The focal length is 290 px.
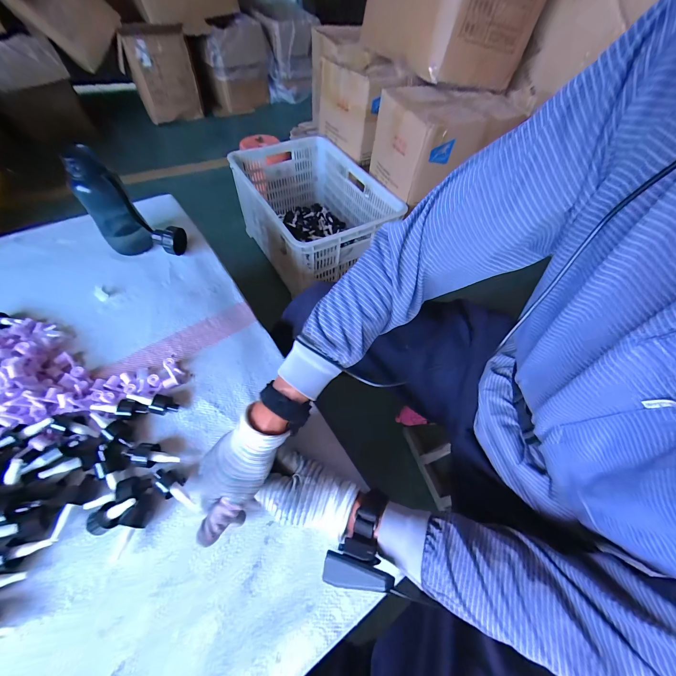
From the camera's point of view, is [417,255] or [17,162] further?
[17,162]

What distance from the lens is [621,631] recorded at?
0.210 m

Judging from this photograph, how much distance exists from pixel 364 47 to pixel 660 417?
8.018 ft

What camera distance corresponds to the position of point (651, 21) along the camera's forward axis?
0.165m

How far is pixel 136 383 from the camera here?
454mm

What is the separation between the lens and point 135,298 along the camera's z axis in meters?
0.567

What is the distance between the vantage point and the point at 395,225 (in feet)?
0.964

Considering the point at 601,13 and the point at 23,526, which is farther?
the point at 601,13

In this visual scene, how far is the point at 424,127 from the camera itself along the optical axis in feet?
2.878

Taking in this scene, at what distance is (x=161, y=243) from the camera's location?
23.91 inches

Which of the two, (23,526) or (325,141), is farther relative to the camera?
(325,141)

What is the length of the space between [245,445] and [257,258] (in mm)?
1163

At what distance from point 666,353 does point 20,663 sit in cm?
63.3

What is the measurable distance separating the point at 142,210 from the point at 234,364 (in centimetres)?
56.1

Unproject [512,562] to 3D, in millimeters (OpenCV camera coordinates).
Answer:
(164, 211, 272)

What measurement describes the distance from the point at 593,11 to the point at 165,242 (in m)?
1.520

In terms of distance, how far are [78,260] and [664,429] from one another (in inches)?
35.76

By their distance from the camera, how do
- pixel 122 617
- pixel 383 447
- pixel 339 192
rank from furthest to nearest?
pixel 339 192
pixel 383 447
pixel 122 617

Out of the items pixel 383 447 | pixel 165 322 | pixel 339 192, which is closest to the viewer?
pixel 165 322

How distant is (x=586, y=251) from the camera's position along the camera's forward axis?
0.210m

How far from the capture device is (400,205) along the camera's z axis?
1041mm

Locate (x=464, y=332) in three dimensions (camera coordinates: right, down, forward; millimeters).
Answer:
(207, -10, 471)

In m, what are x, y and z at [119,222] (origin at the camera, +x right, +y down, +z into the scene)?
(-0.442, -0.234, 0.582)
